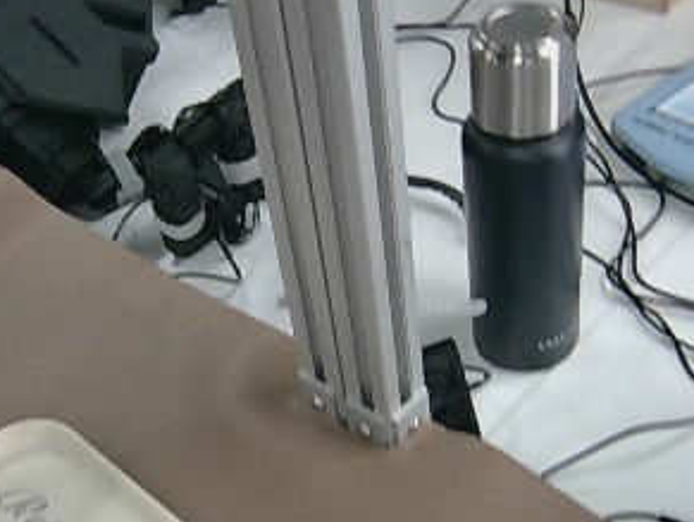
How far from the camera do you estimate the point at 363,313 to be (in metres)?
0.503

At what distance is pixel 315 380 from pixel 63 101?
1.285 ft

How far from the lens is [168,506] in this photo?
0.562m

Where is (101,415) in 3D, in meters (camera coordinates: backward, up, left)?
(-0.614, -0.088, 0.139)

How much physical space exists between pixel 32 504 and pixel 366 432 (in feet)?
0.594

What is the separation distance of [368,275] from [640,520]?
10.40 inches

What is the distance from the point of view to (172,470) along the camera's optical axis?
22.80 inches

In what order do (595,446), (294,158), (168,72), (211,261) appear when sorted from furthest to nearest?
1. (168,72)
2. (211,261)
3. (595,446)
4. (294,158)

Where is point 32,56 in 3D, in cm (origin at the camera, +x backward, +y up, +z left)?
(-86.4, 15.9, 24.5)

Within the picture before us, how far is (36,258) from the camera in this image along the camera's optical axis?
72.3 centimetres

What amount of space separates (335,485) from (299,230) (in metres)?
0.145

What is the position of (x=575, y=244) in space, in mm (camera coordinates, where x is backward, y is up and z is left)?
(-669, 9, -136)

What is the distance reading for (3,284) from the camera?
0.708 metres

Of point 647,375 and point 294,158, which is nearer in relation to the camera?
point 294,158

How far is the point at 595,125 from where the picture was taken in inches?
36.53

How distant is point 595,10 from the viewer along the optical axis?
1057 millimetres

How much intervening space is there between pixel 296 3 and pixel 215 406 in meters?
0.272

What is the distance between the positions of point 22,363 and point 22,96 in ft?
0.896

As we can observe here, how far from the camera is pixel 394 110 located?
44.2 cm

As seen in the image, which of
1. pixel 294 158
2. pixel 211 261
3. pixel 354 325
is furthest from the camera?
pixel 211 261

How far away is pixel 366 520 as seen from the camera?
54.2 cm

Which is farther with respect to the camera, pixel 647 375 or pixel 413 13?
pixel 413 13

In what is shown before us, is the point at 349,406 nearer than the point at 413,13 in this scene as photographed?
Yes
